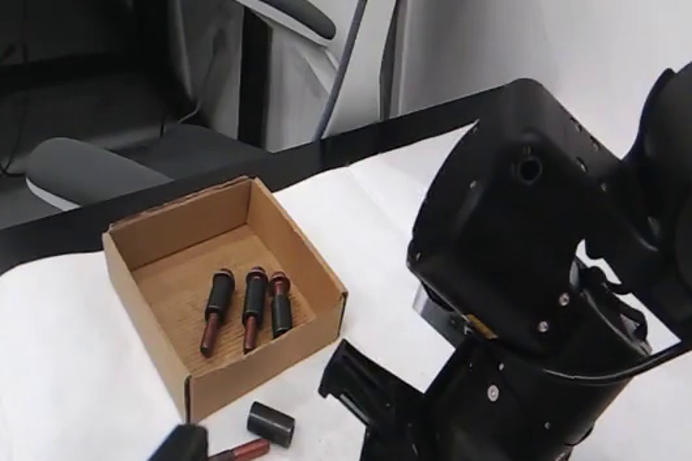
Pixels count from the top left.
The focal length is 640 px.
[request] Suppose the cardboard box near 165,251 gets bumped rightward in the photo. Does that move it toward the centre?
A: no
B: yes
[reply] B
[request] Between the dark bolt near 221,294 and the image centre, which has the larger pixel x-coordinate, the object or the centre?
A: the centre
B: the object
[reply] A
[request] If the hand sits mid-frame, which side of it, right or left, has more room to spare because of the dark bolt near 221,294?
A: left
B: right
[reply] B
